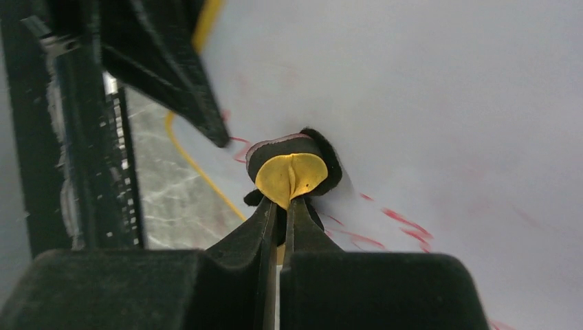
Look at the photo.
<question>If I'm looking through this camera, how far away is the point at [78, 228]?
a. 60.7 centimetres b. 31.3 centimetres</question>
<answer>b. 31.3 centimetres</answer>
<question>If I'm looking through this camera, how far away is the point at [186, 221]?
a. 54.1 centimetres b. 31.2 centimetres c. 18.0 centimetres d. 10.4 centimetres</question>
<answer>b. 31.2 centimetres</answer>
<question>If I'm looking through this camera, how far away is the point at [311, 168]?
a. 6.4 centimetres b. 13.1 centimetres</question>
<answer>b. 13.1 centimetres</answer>
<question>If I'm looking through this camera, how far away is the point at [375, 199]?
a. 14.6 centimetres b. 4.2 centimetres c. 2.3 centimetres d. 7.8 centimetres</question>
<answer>a. 14.6 centimetres</answer>
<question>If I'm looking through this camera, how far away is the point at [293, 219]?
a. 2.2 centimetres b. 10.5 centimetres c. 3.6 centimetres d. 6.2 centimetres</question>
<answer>b. 10.5 centimetres</answer>
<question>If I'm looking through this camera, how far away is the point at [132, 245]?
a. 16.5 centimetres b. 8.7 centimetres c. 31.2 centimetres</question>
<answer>c. 31.2 centimetres</answer>
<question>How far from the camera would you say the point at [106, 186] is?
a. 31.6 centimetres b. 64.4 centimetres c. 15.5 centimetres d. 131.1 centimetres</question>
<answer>a. 31.6 centimetres</answer>
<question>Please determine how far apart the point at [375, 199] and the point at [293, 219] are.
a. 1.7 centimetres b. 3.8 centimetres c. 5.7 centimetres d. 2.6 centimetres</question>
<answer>c. 5.7 centimetres</answer>
